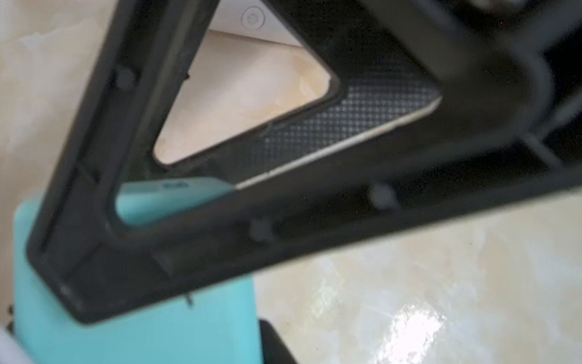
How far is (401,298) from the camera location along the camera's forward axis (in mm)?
219

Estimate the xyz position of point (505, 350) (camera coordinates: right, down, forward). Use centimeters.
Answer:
(7.5, 5.6, 22.9)

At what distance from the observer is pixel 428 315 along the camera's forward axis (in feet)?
0.726

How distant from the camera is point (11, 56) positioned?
7.19 inches

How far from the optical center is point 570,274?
0.250 metres

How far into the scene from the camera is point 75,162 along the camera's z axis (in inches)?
2.49

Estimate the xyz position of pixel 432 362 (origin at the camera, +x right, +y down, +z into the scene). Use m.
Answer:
(0.047, 0.060, 0.216)

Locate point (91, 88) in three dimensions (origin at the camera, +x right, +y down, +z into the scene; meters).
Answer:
(-0.026, -0.011, 0.058)

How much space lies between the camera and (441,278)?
0.747 feet

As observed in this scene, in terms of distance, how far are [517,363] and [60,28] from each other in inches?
8.85

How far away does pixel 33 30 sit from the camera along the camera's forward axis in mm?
189

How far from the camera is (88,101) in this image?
5.9cm

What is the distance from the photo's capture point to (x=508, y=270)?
0.240 m

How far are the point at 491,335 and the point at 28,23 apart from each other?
22.7 cm
